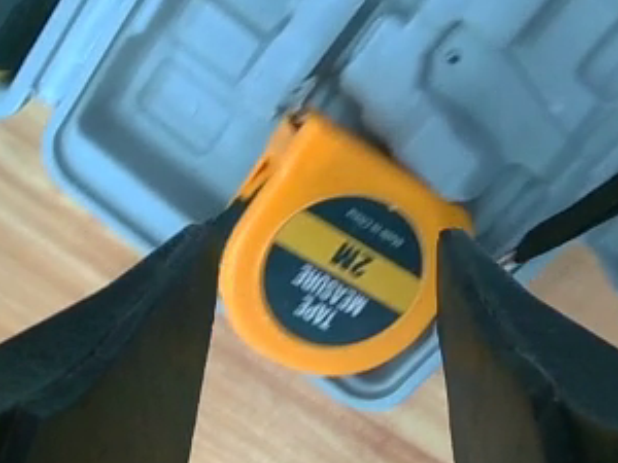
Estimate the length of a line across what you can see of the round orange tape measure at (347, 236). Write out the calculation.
True span ≈ 5.8 cm
Endpoints: (276, 362), (390, 162)
Span in pixels = √((390 − 276)² + (362 − 162)²) = 230 px
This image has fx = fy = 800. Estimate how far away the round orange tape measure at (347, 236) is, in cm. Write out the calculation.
Distance = focal length × true span ÷ span in pixels = 800 × 5.8 ÷ 230 = 20.2 cm
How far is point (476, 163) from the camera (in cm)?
19.5
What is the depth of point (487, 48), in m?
0.192
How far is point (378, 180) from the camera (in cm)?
18.8
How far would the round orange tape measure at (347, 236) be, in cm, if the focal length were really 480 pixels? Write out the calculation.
Distance = focal length × true span ÷ span in pixels = 480 × 5.8 ÷ 230 = 12.1 cm
